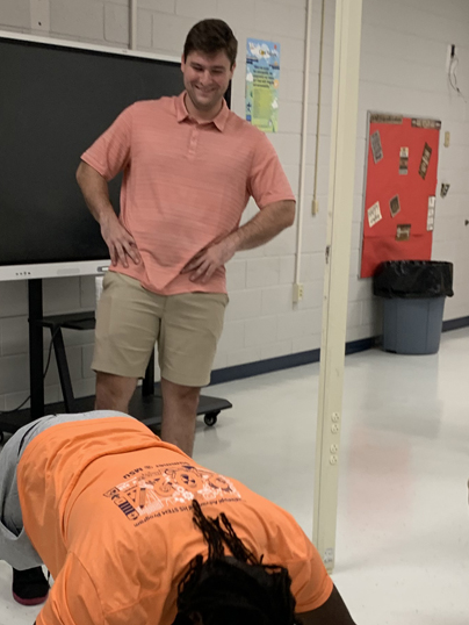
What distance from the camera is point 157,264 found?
10.8ft

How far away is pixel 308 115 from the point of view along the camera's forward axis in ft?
22.3

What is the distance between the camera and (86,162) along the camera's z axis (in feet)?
11.1

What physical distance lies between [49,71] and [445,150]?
15.3 ft

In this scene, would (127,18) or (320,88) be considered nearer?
(127,18)

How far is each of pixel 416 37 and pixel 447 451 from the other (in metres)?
4.14

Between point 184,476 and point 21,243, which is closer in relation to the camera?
point 184,476

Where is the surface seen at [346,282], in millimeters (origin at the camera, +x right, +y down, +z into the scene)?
(308, -76, 2916)

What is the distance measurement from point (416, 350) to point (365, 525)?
4102 millimetres

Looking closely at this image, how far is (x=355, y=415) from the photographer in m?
5.51

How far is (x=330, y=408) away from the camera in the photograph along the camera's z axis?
118 inches

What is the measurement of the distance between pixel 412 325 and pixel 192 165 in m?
4.59

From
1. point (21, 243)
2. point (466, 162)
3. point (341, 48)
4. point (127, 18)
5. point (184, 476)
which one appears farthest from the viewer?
point (466, 162)

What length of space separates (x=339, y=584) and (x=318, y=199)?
427 cm

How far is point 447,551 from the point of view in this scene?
3.41 m

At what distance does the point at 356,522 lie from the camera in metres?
3.70

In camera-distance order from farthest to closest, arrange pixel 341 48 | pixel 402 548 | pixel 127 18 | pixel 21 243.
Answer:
pixel 127 18, pixel 21 243, pixel 402 548, pixel 341 48

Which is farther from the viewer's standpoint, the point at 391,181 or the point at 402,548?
the point at 391,181

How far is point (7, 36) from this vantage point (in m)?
4.40

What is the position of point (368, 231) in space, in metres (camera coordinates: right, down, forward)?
(0.96, -0.56, 7.67)

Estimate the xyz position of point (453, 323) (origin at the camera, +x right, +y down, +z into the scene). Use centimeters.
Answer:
(186, 11, 900)

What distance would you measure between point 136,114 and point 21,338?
1970 millimetres

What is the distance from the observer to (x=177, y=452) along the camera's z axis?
6.12ft
